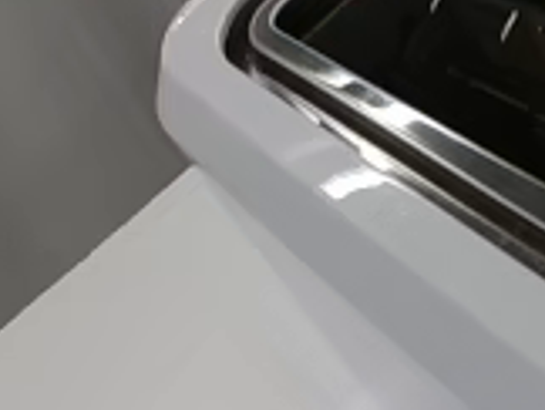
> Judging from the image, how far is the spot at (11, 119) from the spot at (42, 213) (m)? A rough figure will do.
0.12 m.
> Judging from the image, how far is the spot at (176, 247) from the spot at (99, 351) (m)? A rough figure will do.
0.07 m.
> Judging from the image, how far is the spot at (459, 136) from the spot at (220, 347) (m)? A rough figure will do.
0.32 m.
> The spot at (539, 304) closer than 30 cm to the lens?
Yes.
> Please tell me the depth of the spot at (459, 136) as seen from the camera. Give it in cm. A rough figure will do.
18 cm.
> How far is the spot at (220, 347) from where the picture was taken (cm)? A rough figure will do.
49 cm.
